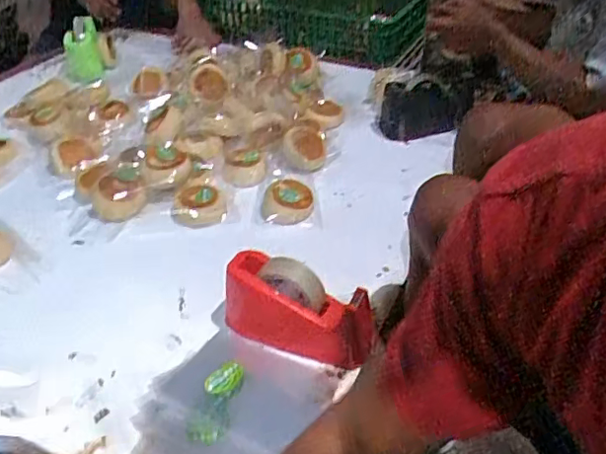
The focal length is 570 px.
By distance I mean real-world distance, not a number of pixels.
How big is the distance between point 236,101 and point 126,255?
44.7 centimetres

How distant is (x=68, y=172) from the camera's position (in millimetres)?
1181

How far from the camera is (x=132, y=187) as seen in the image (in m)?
1.002

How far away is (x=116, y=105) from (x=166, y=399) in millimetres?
834

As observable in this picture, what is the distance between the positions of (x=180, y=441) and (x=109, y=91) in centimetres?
108.0

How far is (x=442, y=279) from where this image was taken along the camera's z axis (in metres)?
0.806

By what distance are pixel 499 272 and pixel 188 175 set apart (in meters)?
0.575

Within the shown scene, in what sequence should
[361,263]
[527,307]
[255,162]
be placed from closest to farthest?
[527,307], [361,263], [255,162]

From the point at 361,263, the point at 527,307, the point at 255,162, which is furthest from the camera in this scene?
the point at 255,162

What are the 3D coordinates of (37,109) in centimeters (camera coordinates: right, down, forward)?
(-60.6, -27.0, 129.2)

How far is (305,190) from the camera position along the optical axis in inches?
40.63

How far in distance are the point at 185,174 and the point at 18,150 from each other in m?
0.439

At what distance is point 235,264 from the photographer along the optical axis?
2.435 ft

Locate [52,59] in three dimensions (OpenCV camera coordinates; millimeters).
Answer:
(-806, -539, 1821)

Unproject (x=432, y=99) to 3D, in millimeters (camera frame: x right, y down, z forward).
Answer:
(292, -288, 1272)

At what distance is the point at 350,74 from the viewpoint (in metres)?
1.499

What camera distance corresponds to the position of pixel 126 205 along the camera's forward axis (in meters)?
0.998

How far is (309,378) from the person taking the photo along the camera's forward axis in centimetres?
73.6

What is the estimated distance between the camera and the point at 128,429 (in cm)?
67.4

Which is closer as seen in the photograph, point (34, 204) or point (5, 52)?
point (34, 204)

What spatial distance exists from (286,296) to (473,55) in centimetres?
79.5

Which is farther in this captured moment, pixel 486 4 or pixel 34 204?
pixel 486 4

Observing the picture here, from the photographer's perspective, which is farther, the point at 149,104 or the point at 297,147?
the point at 149,104
